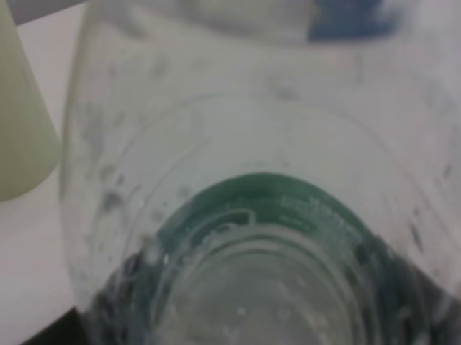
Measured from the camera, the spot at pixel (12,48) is 0.144 m away.
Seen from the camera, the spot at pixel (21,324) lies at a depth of 0.110 m.
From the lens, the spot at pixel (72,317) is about 0.086 m away.
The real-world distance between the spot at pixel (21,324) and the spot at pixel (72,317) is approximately 0.034 m.
